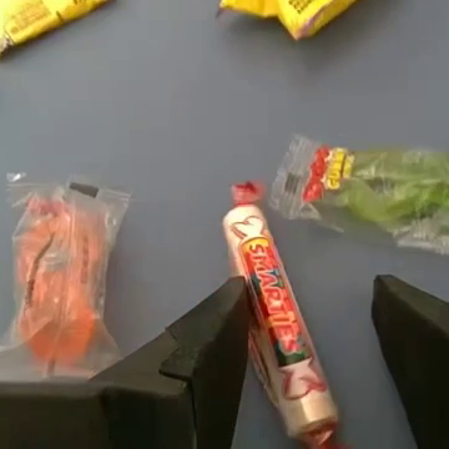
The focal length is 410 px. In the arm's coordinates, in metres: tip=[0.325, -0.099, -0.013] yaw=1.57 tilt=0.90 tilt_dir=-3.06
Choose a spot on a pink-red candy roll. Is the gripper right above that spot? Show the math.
Pink-red candy roll: at (275, 317)
Where the gripper would land: (309, 301)
Gap right in the picture ≈ -0.009 m
Gap up in the picture ≈ -0.007 m
Picture right, in the arm's axes = (cos(yaw), sin(yaw)) = (cos(1.57), sin(1.57)) = (0.001, 1.000)
Picture up, in the arm's axes = (-sin(yaw), cos(yaw)) = (-1.000, 0.001)
Move = gap right × picture right + gap up × picture up = -0.009 × (0.001, 1.000) + (-0.007) × (-1.000, 0.001) = (0.007, -0.009) m
Goal = tip + move = (0.325, -0.099) + (0.007, -0.009) = (0.332, -0.108) m
Distance to move = √(0.007² + (-0.009)²) = 0.011 m
Lined up (within 0.02 m)? 0.011 < 0.02, so yes
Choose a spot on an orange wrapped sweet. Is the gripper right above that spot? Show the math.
Orange wrapped sweet: at (54, 271)
Where the gripper would land: (309, 301)
Gap right in the picture ≈ -0.071 m
Gap up in the picture ≈ 0.008 m
Picture right, in the arm's axes = (cos(yaw), sin(yaw)) = (cos(1.57), sin(1.57)) = (0.001, 1.000)
Picture up, in the arm's axes = (-sin(yaw), cos(yaw)) = (-1.000, 0.001)
Move = gap right × picture right + gap up × picture up = -0.071 × (0.001, 1.000) + 0.008 × (-1.000, 0.001) = (-0.008, -0.071) m
Goal = tip + move = (0.325, -0.099) + (-0.008, -0.071) = (0.317, -0.170) m
Distance to move = √((-0.008)² + (-0.071)²) = 0.071 m
Lined up (within 0.02 m)? 0.071 ≥ 0.02, so no
